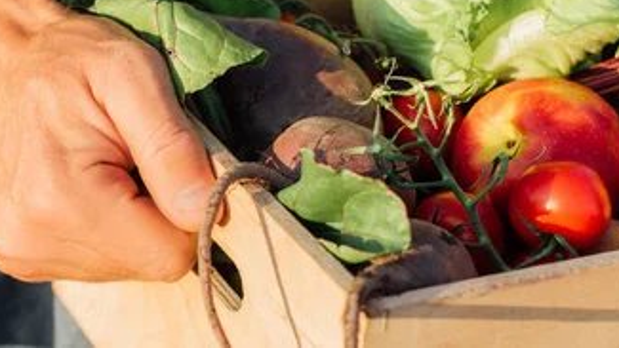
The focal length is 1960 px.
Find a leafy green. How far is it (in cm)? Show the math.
Pixel: (347, 212)
Endpoints: (296, 183), (408, 246)
Span in the image = √((408 - 296)² + (246 - 183)²) = 129 px
Physical span ≈ 5.4 cm
Distance = focal length × physical span / span in the image = 1960 × 5.4 / 129 = 82.0 cm
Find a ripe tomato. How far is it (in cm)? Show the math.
Pixel: (560, 204)
Endpoints: (511, 194), (610, 212)
Span in the image = √((610 - 511)² + (212 - 194)²) = 101 px
Physical span ≈ 4.6 cm
Distance = focal length × physical span / span in the image = 1960 × 4.6 / 101 = 89.3 cm
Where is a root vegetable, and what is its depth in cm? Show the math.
Pixel: (288, 84)
Endpoints: (218, 92), (366, 77)
Span in the image = √((366 - 218)² + (92 - 77)²) = 149 px
Physical span ≈ 7.5 cm
Distance = focal length × physical span / span in the image = 1960 × 7.5 / 149 = 98.7 cm
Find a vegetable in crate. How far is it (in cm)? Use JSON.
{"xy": [541, 135], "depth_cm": 98.4}
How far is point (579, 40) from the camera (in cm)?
102.6
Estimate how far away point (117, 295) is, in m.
1.027
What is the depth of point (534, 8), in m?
1.050
